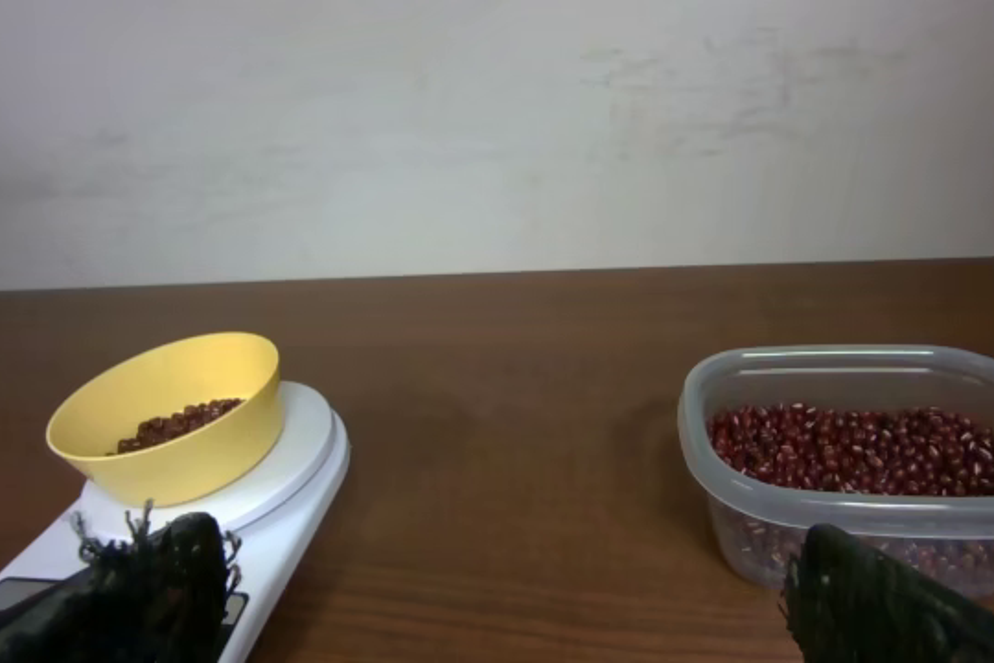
How far should the end effector advance along its axis to be level with the scale at (269, 507)? [centimetres] Just the number.
17.5
The bowl at (212, 367) on the left side of the tool? True or false?
True
If we only count the gripper's forward direction, how far is the bowl at (212, 367) from the fingertips? [centimetres] Just the number.
26.6
Checking alignment with the scale at (269, 507): does the arm go left or right?
left
